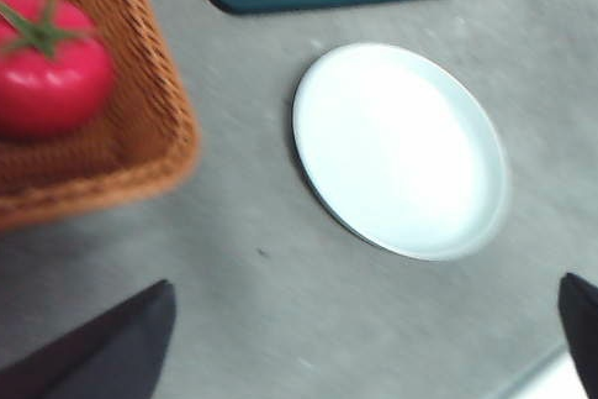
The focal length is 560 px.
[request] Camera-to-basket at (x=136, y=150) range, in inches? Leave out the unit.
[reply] 13.1
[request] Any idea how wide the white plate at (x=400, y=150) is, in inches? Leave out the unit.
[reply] 7.6
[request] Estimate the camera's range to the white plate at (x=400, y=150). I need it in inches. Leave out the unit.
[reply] 17.9
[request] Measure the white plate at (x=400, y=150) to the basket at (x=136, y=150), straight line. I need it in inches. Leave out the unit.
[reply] 8.0
